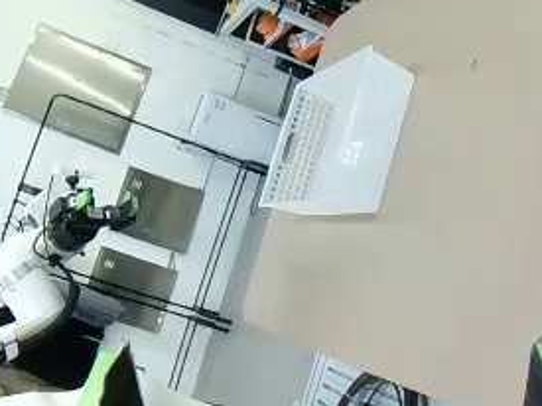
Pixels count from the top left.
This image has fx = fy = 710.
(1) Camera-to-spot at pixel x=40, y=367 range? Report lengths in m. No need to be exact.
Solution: The spot at pixel x=40, y=367 is at a depth of 4.0m.
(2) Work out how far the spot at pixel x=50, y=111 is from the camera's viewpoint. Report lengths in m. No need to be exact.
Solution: The distance from the camera to the spot at pixel x=50, y=111 comes out to 4.2m.
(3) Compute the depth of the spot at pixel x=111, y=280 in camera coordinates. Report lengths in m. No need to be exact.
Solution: Along the camera's viewing axis, the spot at pixel x=111, y=280 is 4.2m out.
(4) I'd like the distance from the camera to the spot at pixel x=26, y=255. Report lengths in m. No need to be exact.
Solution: The spot at pixel x=26, y=255 sits 1.2m from the camera.
